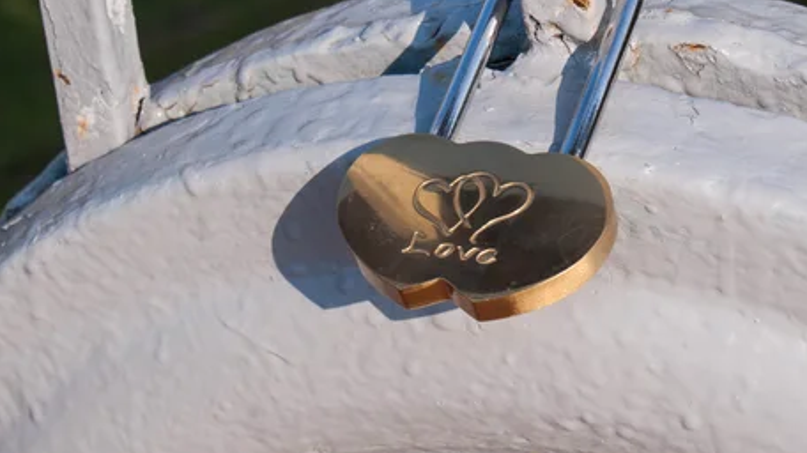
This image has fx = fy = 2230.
### Depth estimate for the gold padlock @ [489, 188], please.
approx. 42.3 centimetres

### What's the distance to the padlock shackle @ [597, 75] from the camera position?
approx. 44.0 centimetres

### Pixel [160, 317] is how far from the camera?
approx. 46.6 centimetres

### Tell me if pixel [763, 200] is nearer to the camera than 60 centimetres.
yes

### Find the depth of pixel [591, 236].
approx. 41.1 centimetres

### Depth of pixel [662, 87] from the viewer?
approx. 46.4 centimetres

